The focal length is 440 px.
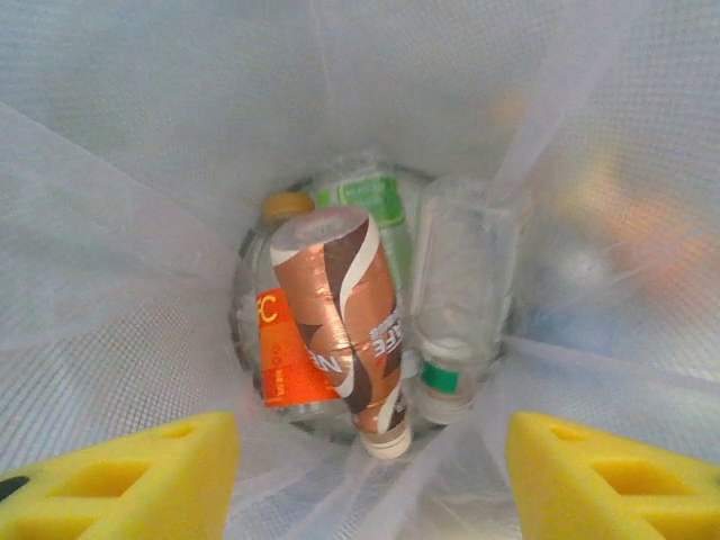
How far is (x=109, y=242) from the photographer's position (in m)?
0.180

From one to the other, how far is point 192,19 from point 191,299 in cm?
15.4

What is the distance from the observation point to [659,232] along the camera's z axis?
0.168 metres

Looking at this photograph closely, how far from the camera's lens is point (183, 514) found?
6.9 cm

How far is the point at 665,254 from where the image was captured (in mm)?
167

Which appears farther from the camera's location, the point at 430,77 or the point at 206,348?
the point at 206,348

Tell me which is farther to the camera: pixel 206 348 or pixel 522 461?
pixel 206 348

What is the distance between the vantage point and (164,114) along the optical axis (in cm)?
18.3

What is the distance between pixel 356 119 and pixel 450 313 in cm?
13.5

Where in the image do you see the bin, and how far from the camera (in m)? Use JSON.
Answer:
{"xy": [136, 293], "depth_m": 0.199}

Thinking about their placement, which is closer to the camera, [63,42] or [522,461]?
[522,461]

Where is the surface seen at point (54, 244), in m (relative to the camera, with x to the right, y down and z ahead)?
(-0.109, -0.009, 0.153)

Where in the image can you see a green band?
(439, 377)

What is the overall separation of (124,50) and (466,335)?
23.7 cm

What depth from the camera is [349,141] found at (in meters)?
0.285

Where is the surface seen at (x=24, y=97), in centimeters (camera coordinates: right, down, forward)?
(-10.5, -5.3, 13.4)

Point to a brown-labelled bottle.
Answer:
(343, 316)

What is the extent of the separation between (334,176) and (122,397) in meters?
0.194

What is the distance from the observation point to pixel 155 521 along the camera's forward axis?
0.061 metres

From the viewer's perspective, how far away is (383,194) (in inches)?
11.79
